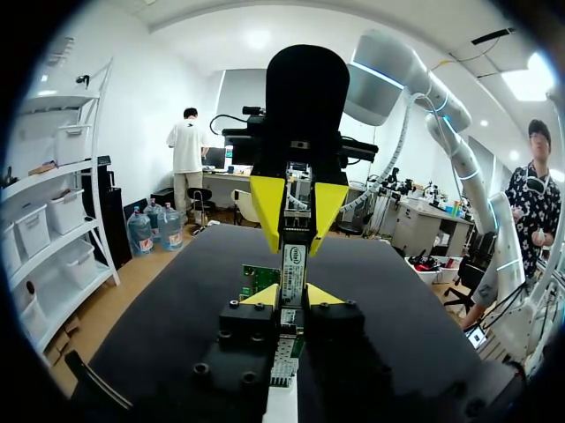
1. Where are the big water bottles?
On the floor, near the shelves
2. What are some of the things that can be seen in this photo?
There are a gripper, a dark tabletop, a robot arm, shelves with bins, large water bottles, desks and two people.
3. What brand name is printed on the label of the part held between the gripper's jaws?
Intel
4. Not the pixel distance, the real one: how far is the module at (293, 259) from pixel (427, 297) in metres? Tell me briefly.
About 0.47 metres apart.
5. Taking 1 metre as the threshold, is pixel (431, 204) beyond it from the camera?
Yes.
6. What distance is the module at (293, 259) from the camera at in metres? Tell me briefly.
0.11 metres from the camera.
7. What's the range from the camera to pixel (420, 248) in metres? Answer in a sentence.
Its depth is about 1.66 metres.
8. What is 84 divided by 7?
84 divided by 7 is 12.
